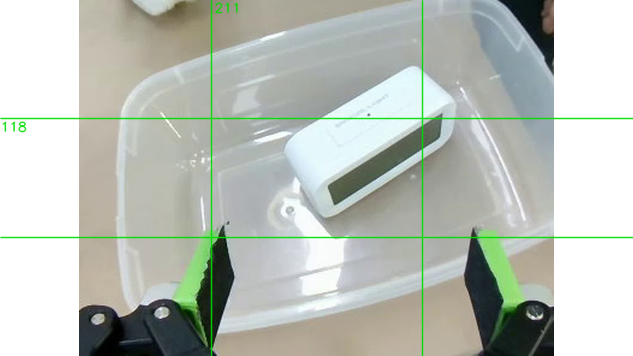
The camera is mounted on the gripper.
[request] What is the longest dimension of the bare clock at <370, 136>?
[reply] About 0.132 m
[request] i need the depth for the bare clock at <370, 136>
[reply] About 0.320 m
